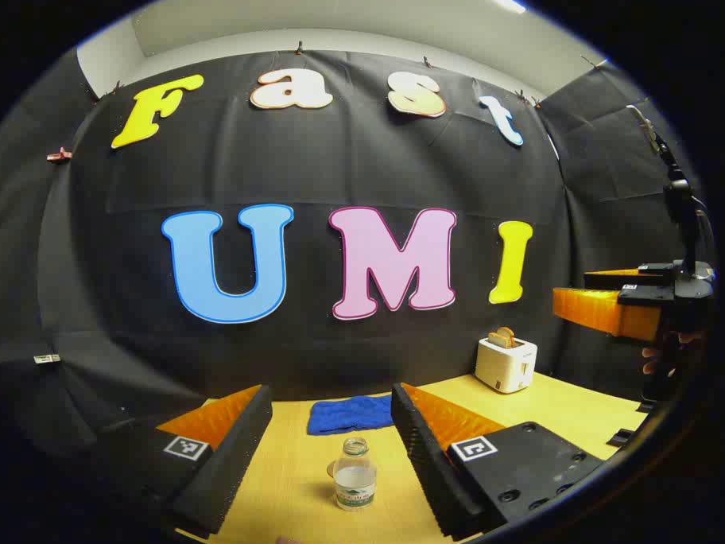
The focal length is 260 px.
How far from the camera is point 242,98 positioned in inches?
21.55

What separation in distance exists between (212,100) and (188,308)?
2.412 ft

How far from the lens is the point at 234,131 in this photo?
54.6cm

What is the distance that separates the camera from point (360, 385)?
25.98 inches

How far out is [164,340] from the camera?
51.1cm

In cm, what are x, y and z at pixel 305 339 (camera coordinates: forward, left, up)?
(60.3, 13.9, -19.2)

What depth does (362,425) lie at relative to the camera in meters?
0.541

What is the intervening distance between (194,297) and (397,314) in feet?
1.724

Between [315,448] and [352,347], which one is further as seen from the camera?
[352,347]

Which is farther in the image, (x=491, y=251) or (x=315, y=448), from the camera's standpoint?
(x=491, y=251)

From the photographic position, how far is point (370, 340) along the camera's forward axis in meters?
0.651

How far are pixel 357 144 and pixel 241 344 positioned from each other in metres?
0.678

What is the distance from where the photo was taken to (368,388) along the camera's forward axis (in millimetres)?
668

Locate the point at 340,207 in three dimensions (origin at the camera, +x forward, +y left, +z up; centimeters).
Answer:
(60.7, 5.1, 18.1)

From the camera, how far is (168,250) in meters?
0.511

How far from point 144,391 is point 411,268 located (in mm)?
921

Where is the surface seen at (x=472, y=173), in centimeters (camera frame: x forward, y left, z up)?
(69.6, -35.7, 34.5)

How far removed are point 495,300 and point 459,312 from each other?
138mm

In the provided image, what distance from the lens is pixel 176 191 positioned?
511mm

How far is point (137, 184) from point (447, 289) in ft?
3.148
